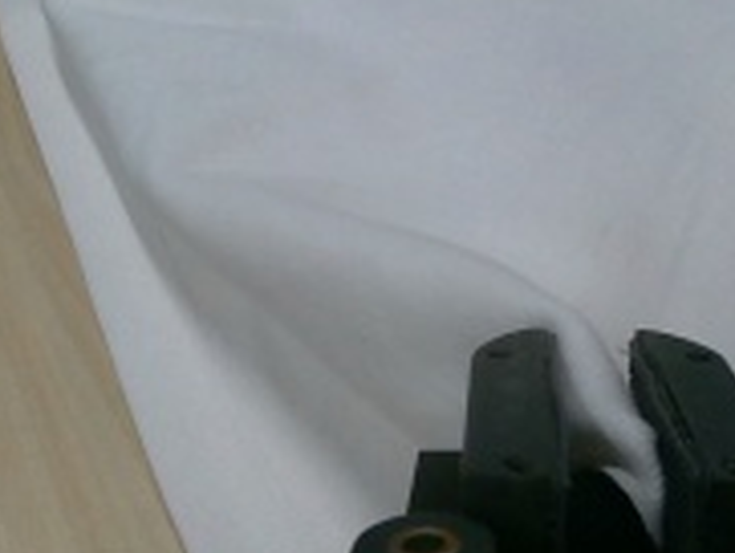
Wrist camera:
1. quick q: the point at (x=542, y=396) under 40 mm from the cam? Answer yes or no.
No
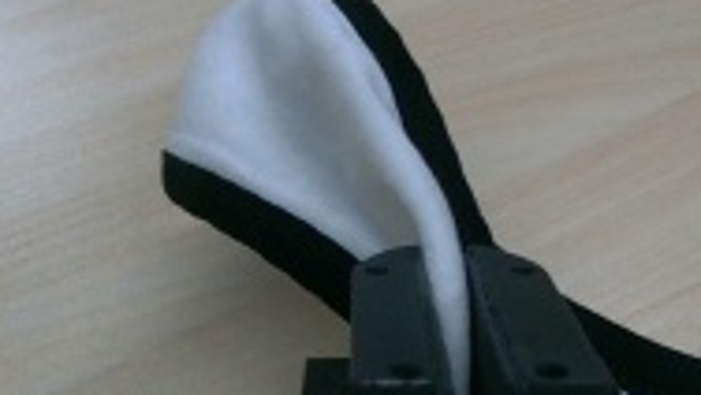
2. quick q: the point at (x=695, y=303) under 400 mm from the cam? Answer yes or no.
Yes
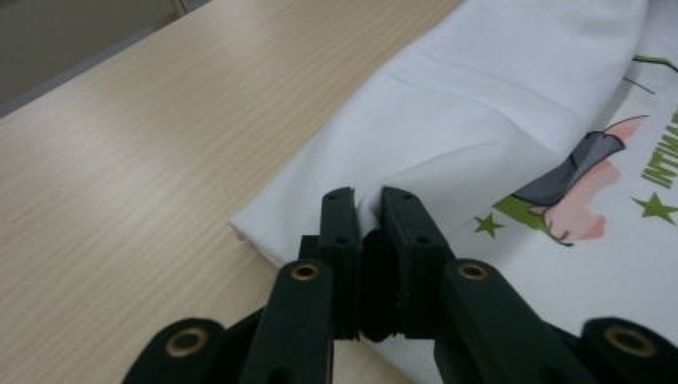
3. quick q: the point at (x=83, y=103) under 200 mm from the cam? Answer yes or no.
No
